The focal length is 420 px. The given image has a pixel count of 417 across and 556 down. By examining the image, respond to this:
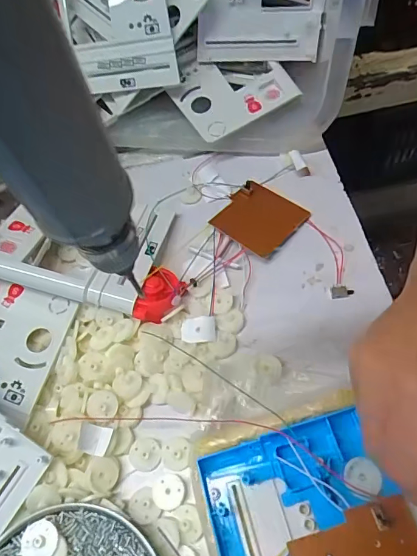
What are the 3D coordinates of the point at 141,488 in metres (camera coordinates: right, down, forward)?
(-0.049, 0.153, 0.304)

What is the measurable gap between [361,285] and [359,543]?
0.193 meters

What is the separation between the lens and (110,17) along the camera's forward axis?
41.1 cm

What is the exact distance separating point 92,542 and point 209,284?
0.683 ft

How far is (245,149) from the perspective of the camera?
17.42 inches

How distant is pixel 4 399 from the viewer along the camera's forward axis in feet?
1.068

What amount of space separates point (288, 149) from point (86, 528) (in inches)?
14.97

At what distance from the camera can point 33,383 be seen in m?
0.333

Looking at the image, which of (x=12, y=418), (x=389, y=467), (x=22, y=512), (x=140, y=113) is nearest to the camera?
(x=389, y=467)

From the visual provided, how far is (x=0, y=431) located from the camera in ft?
0.984

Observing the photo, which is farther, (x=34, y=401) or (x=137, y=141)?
(x=137, y=141)

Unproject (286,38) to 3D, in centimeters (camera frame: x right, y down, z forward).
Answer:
(7.8, -24.2, 42.2)

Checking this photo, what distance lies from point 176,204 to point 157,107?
0.406ft

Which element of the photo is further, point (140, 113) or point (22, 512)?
point (140, 113)

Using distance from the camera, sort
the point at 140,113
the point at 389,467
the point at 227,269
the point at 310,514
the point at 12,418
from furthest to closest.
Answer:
the point at 140,113
the point at 227,269
the point at 12,418
the point at 310,514
the point at 389,467

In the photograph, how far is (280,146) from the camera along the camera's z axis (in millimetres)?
439

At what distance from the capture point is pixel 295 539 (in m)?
0.247

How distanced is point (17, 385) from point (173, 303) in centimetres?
13.9

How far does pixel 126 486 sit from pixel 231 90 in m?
0.379

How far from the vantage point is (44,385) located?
339 mm

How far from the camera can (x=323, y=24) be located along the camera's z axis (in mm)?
405

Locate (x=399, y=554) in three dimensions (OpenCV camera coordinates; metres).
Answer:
(0.108, 0.156, 0.235)

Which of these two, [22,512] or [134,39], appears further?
[134,39]
